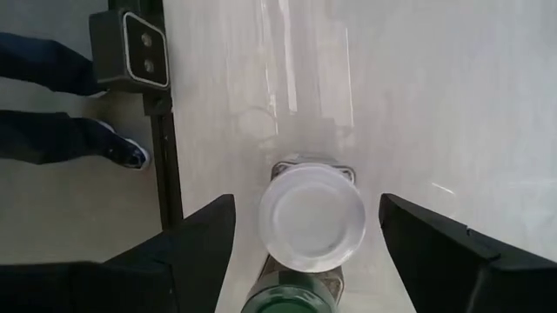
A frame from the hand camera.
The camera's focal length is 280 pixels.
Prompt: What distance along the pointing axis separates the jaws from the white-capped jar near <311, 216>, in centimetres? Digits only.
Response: 0.7

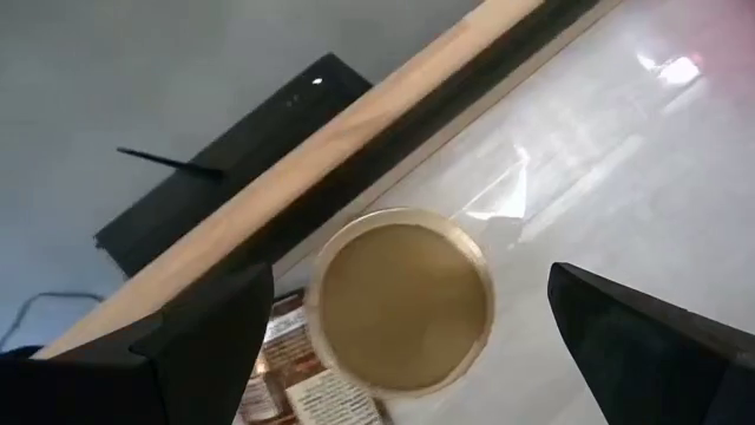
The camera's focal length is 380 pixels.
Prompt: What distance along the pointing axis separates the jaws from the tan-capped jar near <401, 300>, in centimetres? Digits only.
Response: 0.7

